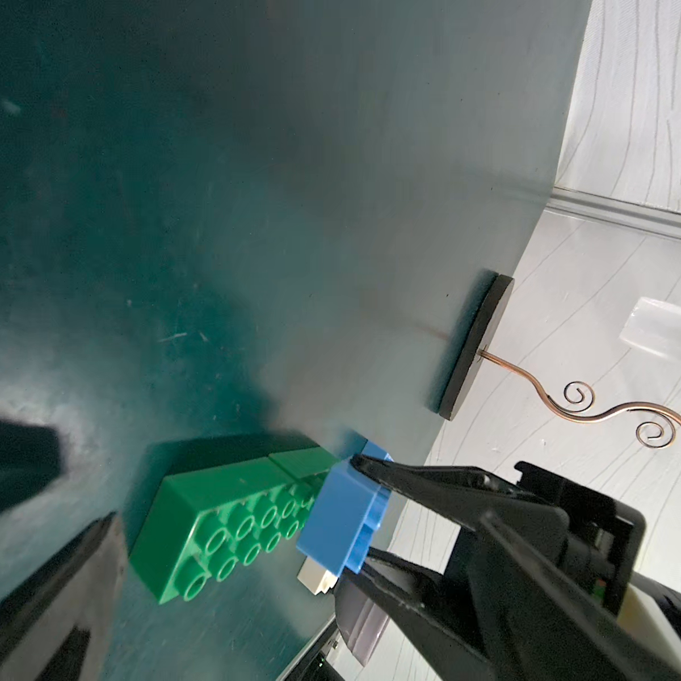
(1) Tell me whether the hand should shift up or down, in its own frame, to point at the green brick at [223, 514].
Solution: down
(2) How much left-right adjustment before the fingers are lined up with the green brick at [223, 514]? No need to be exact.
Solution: left: 3 centimeters
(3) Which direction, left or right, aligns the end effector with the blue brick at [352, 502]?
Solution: right
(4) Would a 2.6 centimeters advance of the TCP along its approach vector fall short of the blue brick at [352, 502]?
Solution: yep
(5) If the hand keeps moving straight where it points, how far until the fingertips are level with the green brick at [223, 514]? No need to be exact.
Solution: 3 centimeters
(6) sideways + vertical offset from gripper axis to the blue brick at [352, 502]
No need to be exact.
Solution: right: 2 centimeters / down: 4 centimeters
